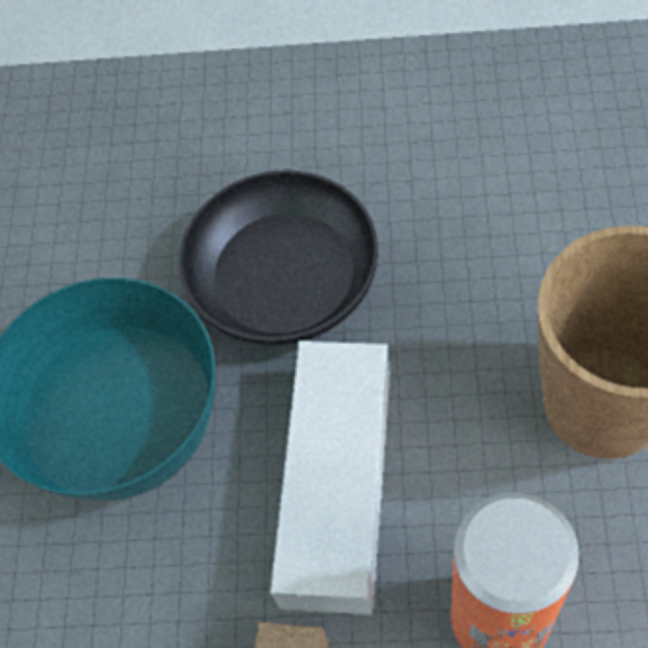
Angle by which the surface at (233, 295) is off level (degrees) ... 0
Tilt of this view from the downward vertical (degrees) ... 29
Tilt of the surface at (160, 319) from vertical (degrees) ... 17
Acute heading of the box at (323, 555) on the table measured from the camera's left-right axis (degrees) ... 85
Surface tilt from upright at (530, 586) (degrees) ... 89
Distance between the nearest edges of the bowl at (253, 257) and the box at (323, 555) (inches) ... 0.3
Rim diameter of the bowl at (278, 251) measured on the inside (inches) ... 4.7
